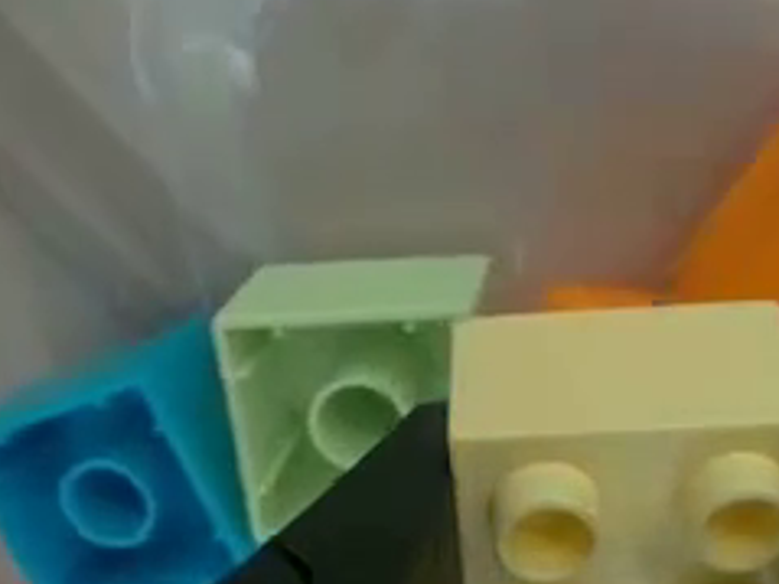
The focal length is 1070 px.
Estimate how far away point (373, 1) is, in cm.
14.1
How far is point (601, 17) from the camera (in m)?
0.139
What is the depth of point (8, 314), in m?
0.160
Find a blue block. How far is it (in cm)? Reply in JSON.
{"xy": [96, 464], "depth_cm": 13.8}
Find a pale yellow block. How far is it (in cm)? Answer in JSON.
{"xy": [637, 432], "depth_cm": 9.0}
